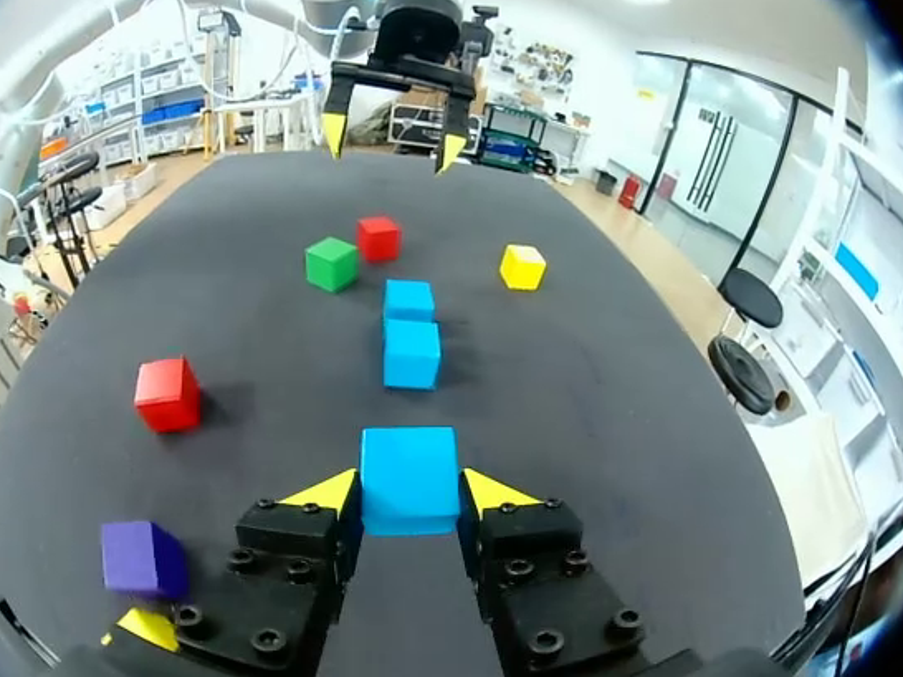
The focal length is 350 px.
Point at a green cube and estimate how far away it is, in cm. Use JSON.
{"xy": [329, 259], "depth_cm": 25.3}
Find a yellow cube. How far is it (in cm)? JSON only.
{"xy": [523, 264], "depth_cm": 30.1}
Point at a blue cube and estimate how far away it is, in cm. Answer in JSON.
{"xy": [409, 465], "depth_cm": 9.8}
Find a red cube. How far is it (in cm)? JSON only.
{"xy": [167, 384], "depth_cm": 15.0}
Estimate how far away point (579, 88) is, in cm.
321.5
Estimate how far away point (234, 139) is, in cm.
305.5
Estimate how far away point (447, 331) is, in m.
0.259
